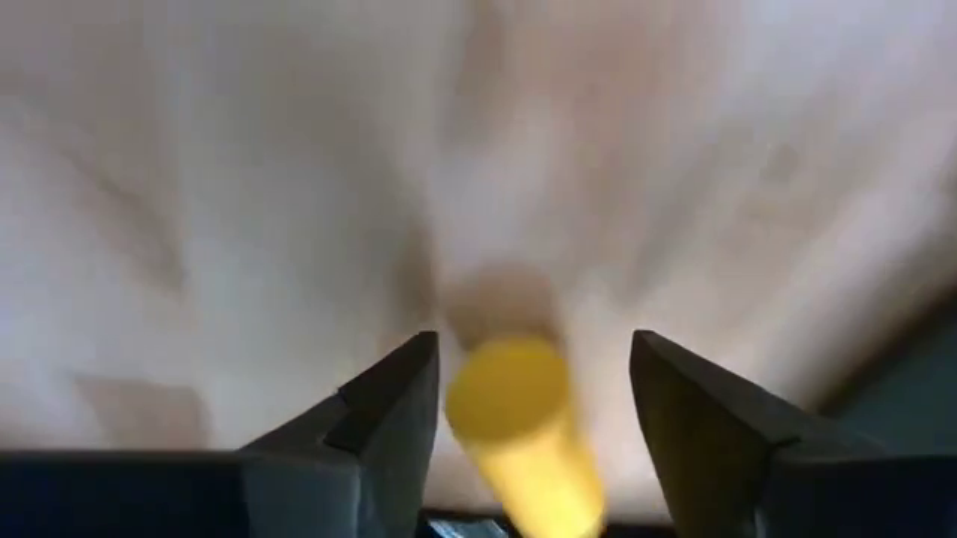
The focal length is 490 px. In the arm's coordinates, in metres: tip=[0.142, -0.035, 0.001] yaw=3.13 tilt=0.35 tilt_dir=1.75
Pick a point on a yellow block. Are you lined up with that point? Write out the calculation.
Yellow block: pixel (515, 411)
Spot straight below the gripper: (531, 354)
Offset right in the picture: about -0.004 m
Offset up in the picture: about -0.006 m
Picture right, in the arm's axes = (cos(yaw), sin(yaw)) = (cos(3.13), sin(3.13)) = (-1.000, 0.012)
Picture up, in the arm's axes = (-sin(yaw), cos(yaw)) = (-0.012, -1.000)
Move = offset right * picture right + offset up * picture up = -0.004 * (-1.000, 0.012) + (-0.006) * (-0.012, -1.000) = (0.004, 0.006) m
Goal = tip + move = (0.142, -0.035) + (0.004, 0.006) = (0.146, -0.029) m
Length of the move = sqrt(0.004^2 + 0.006^2) = 0.007 m
Lined up (within 0.02 m)? 0.007 < 0.02, so yes
